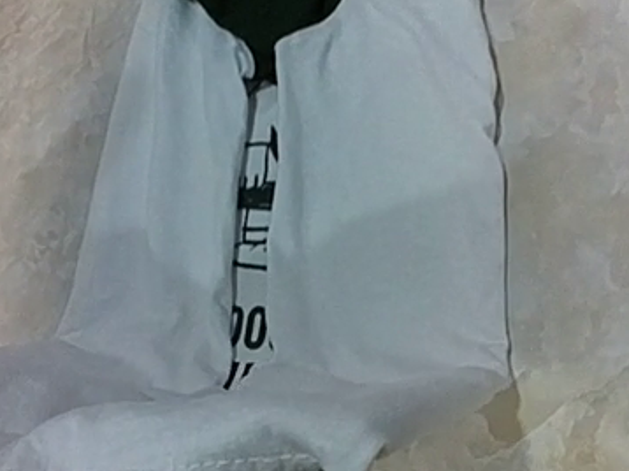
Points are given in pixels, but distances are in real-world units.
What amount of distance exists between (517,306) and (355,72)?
0.153 m

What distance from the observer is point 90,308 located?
33.6 cm

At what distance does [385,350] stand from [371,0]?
19.5cm

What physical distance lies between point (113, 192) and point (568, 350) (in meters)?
0.273

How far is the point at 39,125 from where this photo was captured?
0.410m

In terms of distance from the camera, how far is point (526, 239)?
27.5 cm

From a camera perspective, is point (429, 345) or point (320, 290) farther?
point (320, 290)

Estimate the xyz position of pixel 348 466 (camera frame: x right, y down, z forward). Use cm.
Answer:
(0.5, 3.6, 8.9)

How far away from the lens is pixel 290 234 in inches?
12.15

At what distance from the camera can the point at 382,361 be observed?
0.275 meters

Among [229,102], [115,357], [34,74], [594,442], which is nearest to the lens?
[594,442]

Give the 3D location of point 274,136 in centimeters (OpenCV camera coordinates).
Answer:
(-2.2, -5.6, 33.4)

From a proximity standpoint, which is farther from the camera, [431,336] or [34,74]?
[34,74]

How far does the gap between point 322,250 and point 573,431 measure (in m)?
0.151

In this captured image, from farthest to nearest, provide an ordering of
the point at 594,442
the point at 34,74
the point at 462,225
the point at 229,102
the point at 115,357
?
the point at 34,74
the point at 229,102
the point at 115,357
the point at 462,225
the point at 594,442

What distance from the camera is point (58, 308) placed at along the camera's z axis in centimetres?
35.3

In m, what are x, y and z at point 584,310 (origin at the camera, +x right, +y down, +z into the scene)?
(0.123, 0.036, 0.256)

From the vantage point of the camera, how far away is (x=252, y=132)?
1.119 feet

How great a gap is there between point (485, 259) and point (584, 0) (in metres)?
0.163

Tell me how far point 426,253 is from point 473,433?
8.9 cm

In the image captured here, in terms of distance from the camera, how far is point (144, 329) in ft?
1.042

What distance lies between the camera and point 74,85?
1.344 feet

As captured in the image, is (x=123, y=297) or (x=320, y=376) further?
(x=123, y=297)
